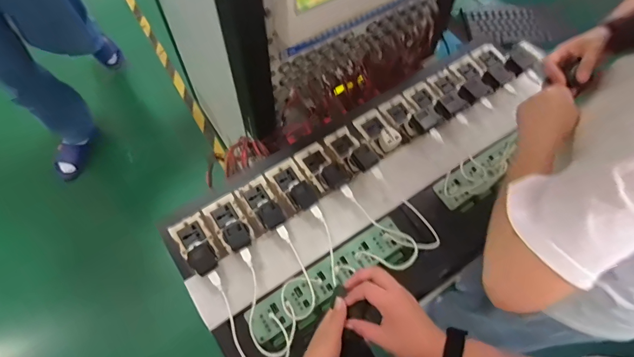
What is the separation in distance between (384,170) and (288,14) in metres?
0.366

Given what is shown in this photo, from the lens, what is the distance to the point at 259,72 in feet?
2.379

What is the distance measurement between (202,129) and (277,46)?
1.048 metres

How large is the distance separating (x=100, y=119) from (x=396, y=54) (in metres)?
1.479

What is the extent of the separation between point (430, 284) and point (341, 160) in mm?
360

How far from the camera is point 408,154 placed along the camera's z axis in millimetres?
789

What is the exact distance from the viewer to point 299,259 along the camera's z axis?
65.7 cm

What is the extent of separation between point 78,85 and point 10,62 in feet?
1.697

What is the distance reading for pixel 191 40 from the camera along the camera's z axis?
1.211 metres

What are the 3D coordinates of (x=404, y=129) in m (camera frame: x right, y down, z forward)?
(0.186, -0.104, 0.807)

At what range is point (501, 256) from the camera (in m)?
0.378

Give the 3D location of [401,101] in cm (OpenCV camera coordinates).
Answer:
(18.5, -16.8, 82.6)

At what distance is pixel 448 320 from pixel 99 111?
67.94 inches

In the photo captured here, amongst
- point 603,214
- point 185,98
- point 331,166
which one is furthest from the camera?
point 185,98

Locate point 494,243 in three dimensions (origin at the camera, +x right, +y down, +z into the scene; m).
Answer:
(0.183, 0.067, 0.391)

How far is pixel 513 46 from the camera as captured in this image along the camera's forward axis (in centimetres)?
91.1

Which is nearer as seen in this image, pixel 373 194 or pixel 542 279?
pixel 542 279

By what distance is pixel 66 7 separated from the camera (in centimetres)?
118.3

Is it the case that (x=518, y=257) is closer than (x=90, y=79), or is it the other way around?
(x=518, y=257)

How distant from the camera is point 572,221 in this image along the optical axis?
1.127 ft

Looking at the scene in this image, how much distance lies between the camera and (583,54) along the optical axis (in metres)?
0.519

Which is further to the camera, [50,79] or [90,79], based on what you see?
[90,79]

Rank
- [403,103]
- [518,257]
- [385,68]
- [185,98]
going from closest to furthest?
[518,257] → [403,103] → [385,68] → [185,98]
